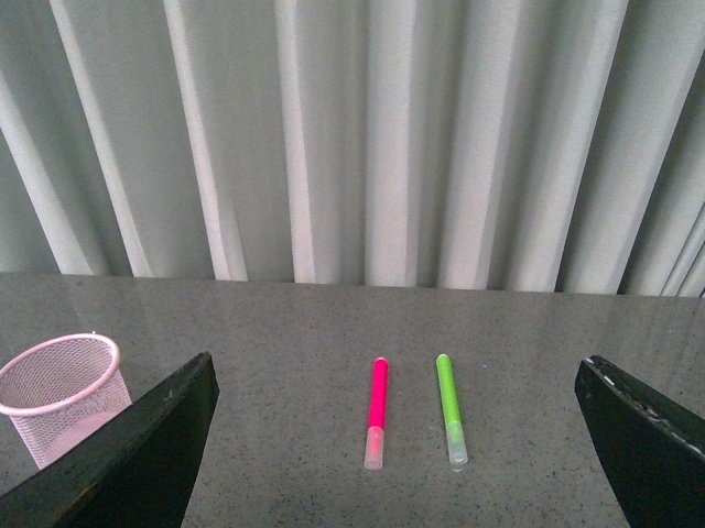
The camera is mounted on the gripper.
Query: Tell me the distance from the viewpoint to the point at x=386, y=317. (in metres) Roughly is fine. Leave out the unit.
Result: 0.59
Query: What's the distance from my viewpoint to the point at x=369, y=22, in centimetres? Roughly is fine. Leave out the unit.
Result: 49
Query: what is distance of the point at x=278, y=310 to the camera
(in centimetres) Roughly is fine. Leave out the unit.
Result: 60
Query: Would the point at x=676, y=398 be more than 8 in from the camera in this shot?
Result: Yes
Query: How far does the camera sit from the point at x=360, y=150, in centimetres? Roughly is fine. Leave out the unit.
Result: 59
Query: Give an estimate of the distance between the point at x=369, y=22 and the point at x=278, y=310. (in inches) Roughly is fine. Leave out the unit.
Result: 15
